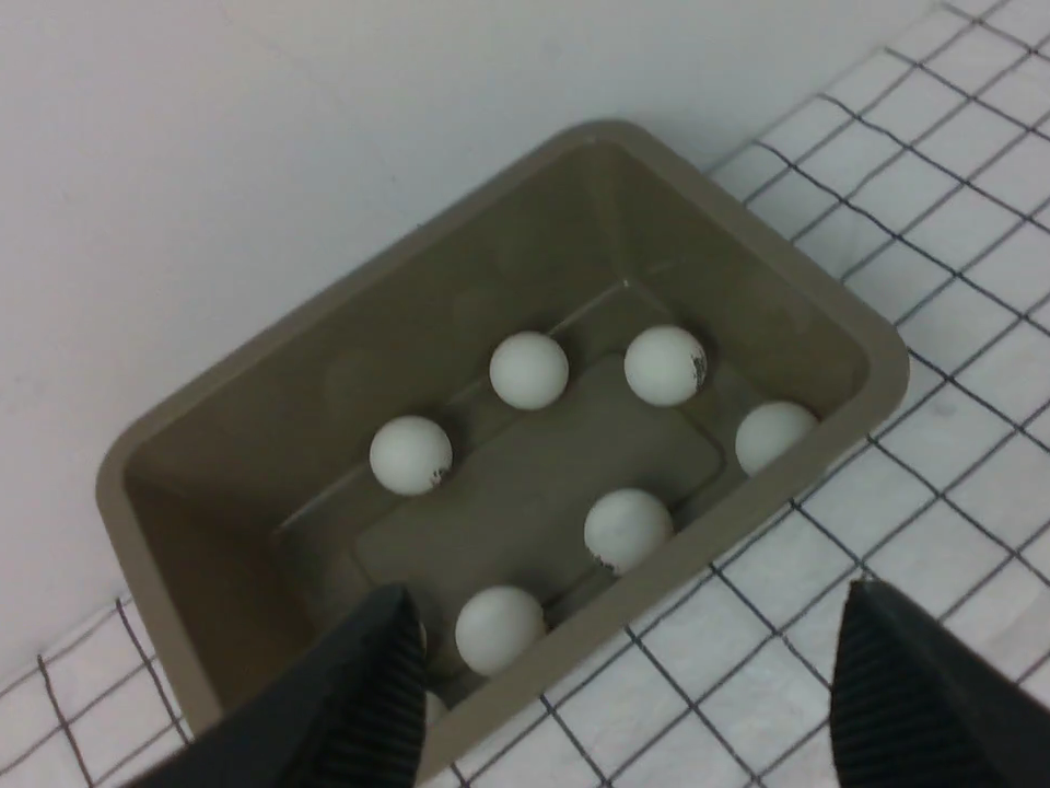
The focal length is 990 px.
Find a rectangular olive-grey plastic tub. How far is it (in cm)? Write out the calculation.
Position in the image: (840, 319)
Opposite edges: (170, 680), (786, 243)
Size in the image = sqrt((786 - 170)^2 + (680 - 243)^2) = 755 px
Actual size: about 29.3 cm
Distance from the camera = focal length * actual size / size in the image = 990 * 29.3 / 755 = 38.4 cm
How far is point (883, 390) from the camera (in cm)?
36.9
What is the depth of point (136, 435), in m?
0.423
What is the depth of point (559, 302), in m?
0.514
